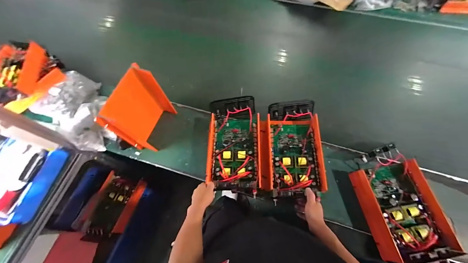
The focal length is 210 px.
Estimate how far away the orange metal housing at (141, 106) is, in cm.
78.3
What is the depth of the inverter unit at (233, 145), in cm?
82.6
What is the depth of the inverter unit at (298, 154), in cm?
79.6
